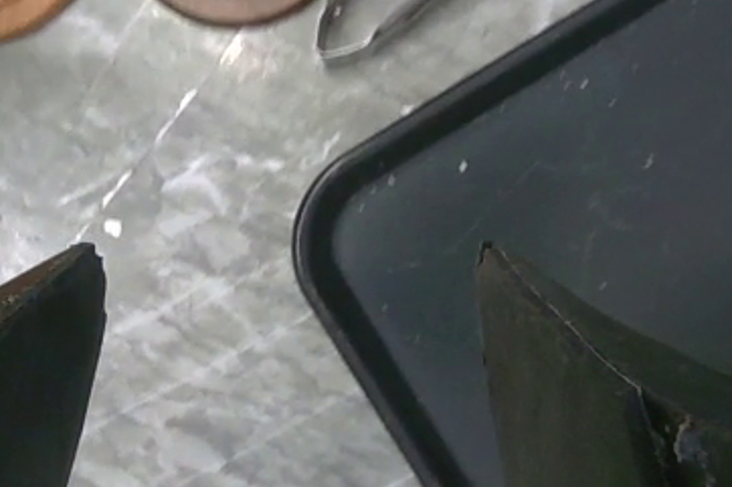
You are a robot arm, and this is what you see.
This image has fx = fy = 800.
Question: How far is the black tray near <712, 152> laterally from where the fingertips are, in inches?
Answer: right 6.3 in

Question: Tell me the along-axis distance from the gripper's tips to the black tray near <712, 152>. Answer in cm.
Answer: 12.2 cm

